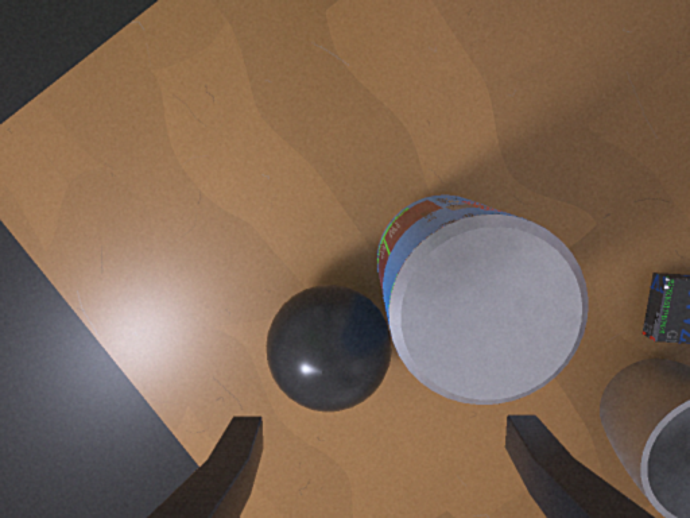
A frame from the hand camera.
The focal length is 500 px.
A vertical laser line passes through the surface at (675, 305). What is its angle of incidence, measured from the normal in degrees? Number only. 0
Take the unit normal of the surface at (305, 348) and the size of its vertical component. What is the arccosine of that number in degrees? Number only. 25
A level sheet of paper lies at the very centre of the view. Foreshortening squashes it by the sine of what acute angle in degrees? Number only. 79
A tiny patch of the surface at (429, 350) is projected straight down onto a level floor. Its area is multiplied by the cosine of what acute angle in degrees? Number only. 0
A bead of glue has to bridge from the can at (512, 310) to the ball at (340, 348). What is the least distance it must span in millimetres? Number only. 6
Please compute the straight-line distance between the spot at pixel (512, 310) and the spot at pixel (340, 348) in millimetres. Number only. 86
